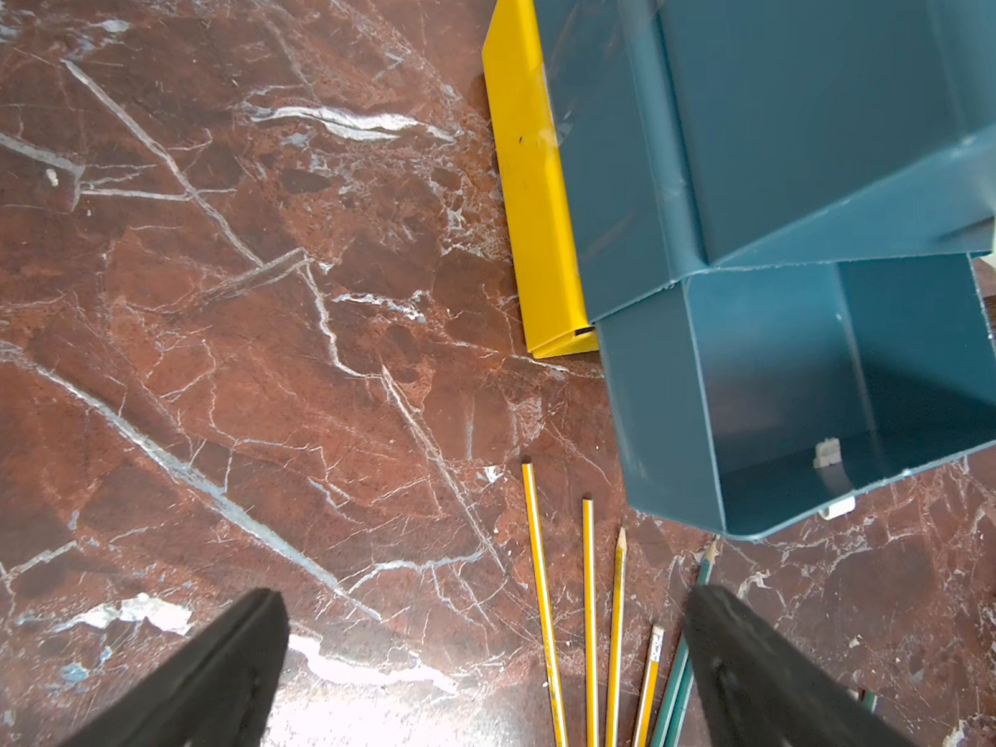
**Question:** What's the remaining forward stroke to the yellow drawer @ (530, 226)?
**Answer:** 0.196m more.

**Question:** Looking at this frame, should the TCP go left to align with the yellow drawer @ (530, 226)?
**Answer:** no

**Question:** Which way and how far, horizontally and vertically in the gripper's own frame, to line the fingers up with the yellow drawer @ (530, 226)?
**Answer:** Move the gripper 0.027m to the right and 0.048m up.

